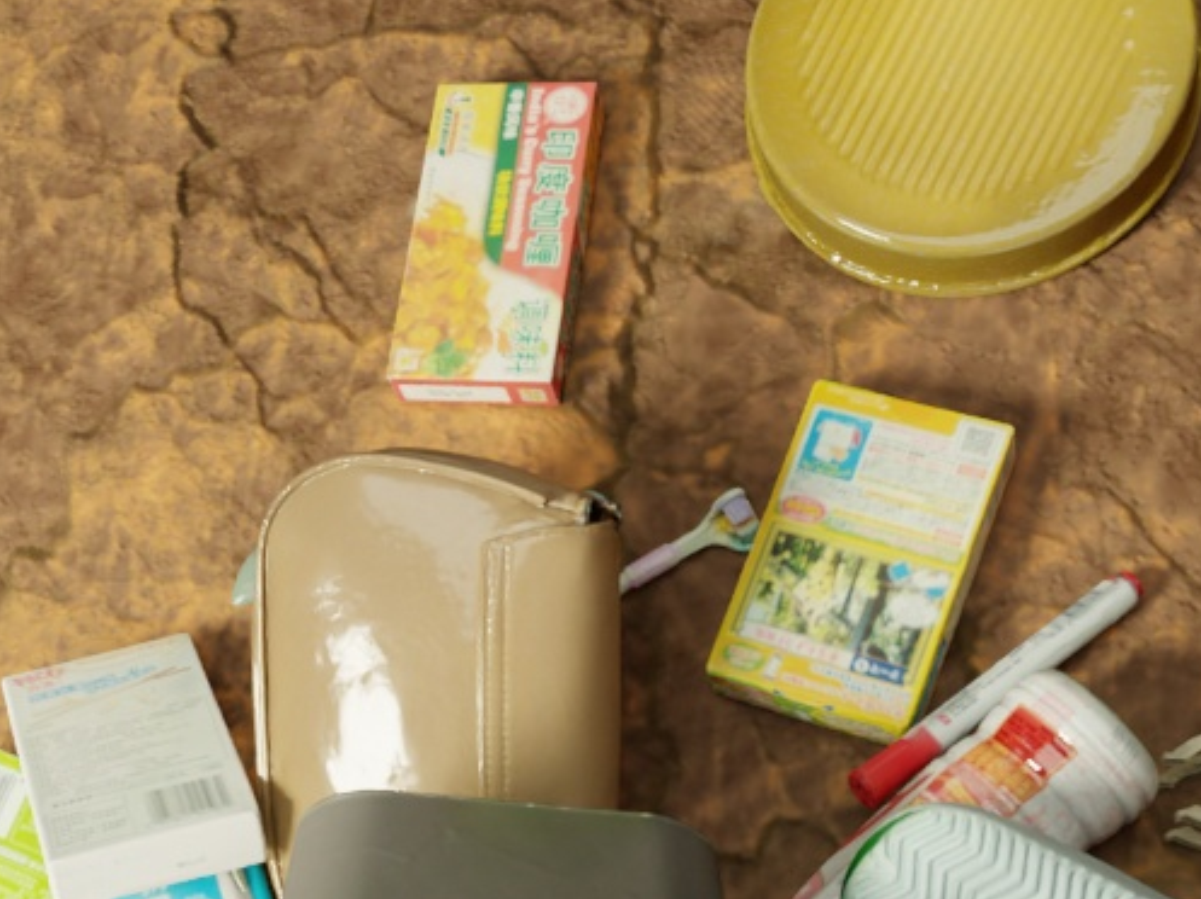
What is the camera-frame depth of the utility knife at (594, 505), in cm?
97.5
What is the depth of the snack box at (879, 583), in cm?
91.2
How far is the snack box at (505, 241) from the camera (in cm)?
101.3
